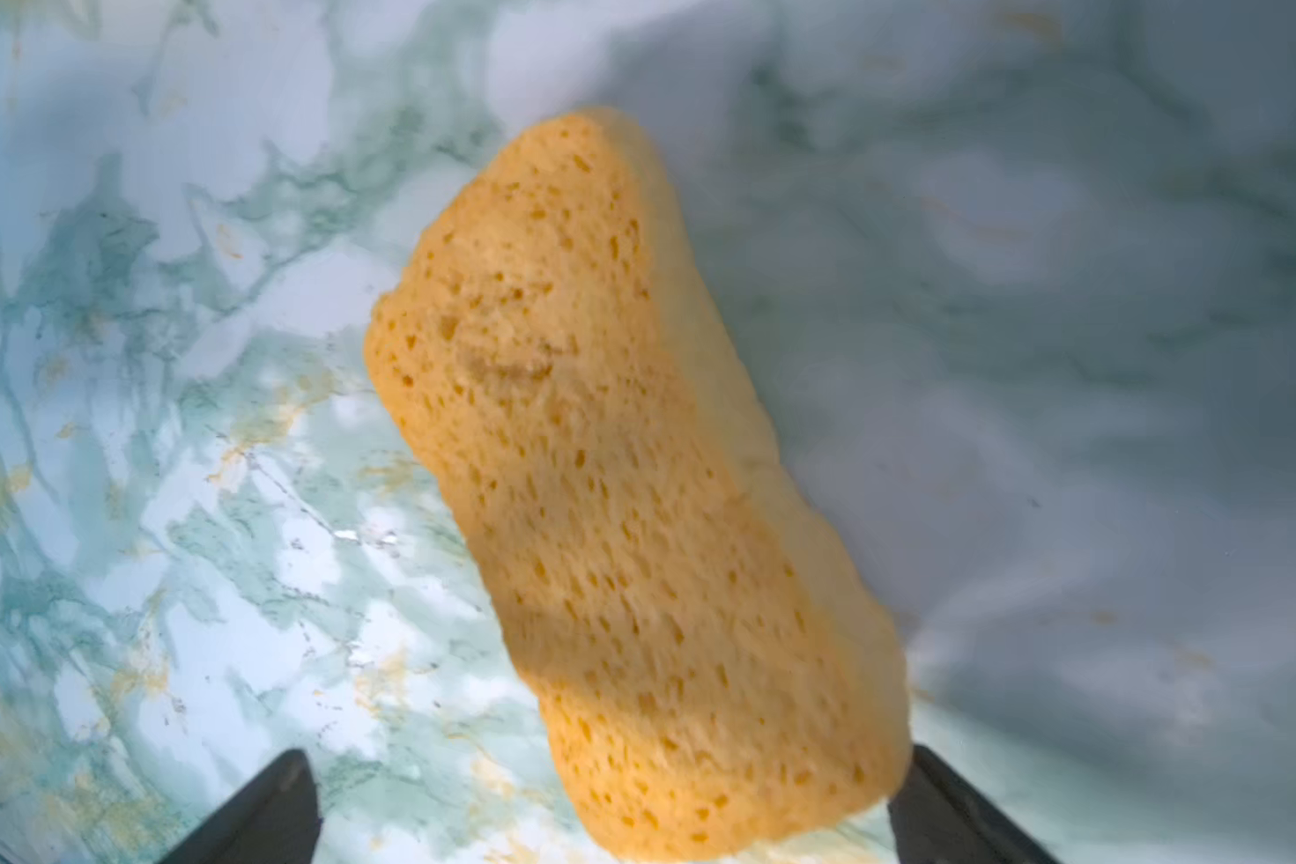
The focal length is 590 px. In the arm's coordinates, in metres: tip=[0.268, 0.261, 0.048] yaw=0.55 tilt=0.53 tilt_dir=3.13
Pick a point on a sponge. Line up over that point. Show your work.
Sponge: at (698, 635)
Going straight down, the gripper lands at: (597, 767)
Error right in the image ≈ 0.016 m
Error up in the image ≈ 0.026 m
Image right, in the arm's axes = (cos(yaw), sin(yaw)) = (cos(0.55), sin(0.55)) = (0.853, 0.523)
Image up, in the arm's axes = (-sin(yaw), cos(yaw)) = (-0.523, 0.853)
Move = error right × image right + error up × image up = 0.016 × (0.853, 0.523) + 0.026 × (-0.523, 0.853) = (0.000, 0.031) m
New position = tip + move = (0.268, 0.261) + (0.000, 0.031) = (0.268, 0.292) m
Distance to move = √(0.000² + 0.031²) = 0.031 m
Lined up before moving (within 0.02 m)? 0.031 ≥ 0.02, so no
